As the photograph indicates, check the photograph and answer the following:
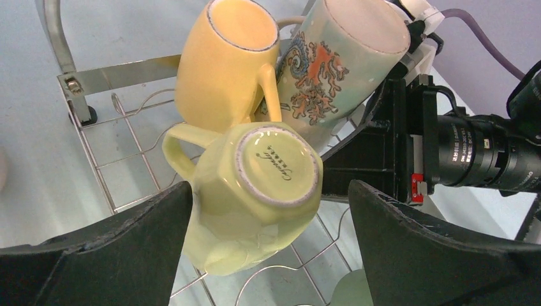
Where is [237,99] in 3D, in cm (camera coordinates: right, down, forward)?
(-2.6, -4.2, 21.1)

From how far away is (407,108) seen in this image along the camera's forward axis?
21.6 cm

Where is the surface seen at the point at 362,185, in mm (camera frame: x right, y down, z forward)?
(44, 15, 132)

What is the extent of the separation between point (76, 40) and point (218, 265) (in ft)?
1.031

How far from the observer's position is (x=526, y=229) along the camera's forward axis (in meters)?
0.472

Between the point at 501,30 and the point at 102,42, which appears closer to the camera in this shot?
the point at 102,42

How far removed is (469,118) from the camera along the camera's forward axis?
0.211 m

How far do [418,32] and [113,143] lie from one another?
0.302 m

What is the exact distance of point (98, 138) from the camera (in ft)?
0.891

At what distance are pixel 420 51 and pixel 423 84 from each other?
0.051 meters

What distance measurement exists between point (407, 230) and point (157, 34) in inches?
15.02

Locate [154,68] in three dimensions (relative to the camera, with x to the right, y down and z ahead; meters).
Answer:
(-0.109, -0.080, 0.253)

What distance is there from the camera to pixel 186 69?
20.9 cm

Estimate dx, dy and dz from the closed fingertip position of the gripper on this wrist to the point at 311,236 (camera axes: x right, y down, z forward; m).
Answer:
(0.046, 0.075, 0.161)

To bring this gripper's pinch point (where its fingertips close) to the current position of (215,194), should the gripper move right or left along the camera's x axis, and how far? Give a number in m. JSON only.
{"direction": "left", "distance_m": 0.026}

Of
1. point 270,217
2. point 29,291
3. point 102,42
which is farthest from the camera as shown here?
point 102,42

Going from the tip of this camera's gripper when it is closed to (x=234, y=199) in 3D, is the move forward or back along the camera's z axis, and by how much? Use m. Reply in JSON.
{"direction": "back", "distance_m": 0.022}

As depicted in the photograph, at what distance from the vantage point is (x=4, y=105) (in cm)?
25.4

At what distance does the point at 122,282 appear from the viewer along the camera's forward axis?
8.1 cm

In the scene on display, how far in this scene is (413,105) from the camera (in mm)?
212

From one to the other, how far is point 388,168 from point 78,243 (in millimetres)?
193

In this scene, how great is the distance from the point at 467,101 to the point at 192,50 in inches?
25.97

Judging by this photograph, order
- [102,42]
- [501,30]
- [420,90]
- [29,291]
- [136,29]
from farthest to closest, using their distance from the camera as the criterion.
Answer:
[501,30] → [136,29] → [102,42] → [420,90] → [29,291]

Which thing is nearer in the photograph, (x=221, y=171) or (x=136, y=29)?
(x=221, y=171)

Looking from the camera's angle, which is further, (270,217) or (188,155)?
(188,155)

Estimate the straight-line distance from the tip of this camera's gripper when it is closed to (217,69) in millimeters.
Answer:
98

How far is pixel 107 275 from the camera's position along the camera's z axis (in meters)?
0.074
